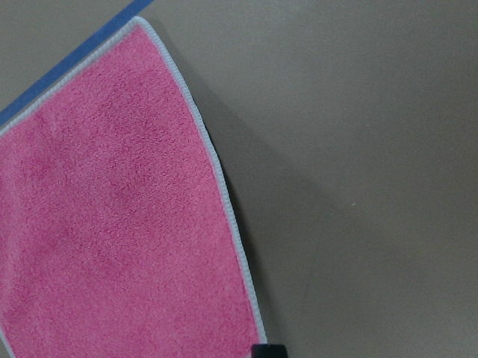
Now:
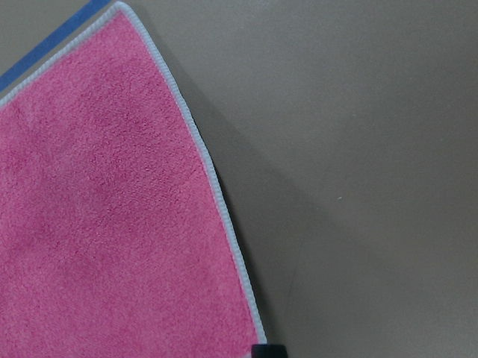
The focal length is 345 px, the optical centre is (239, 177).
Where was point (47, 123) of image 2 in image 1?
[70, 132]
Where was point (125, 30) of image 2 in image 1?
[145, 42]
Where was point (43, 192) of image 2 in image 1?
[66, 197]
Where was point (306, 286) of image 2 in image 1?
[320, 289]
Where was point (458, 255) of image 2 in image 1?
[467, 260]
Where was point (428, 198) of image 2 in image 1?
[438, 206]
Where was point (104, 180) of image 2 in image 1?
[125, 185]
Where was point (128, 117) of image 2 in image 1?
[147, 125]
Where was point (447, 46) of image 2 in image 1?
[457, 60]
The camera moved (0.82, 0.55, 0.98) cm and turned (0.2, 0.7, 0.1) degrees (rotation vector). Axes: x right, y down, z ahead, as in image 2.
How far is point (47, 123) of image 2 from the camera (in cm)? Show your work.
Same point in image 1: (70, 132)
Lens distortion: small
Corrected for the turn = (70, 132) rotated by (-0.2, -0.7, -0.1) degrees = (65, 133)
Disparity in x = 65 − 47 = 18 px
Pixels from centre = 65 − 239 = -174 px
Depth = (focal length × move right − pixels from centre × move ahead) / disparity = (345 × 0.82 − (-174) × 0.98) / 18 = (282.9 − (-170.52)) / 18 = 453.42 / 18 = 25.2 cm
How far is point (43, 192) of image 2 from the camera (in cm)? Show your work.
Same point in image 1: (66, 197)
Lens distortion: small
Corrected for the turn = (66, 197) rotated by (-0.2, -0.7, -0.1) degrees = (61, 199)
Disparity in x = 61 − 43 = 18 px
Pixels from centre = 61 − 239 = -178 px
Depth = (focal length × move right − pixels from centre × move ahead) / disparity = (345 × 0.82 − (-178) × 0.98) / 18 = (282.9 − (-174.44)) / 18 = 457.34 / 18 = 25.4 cm
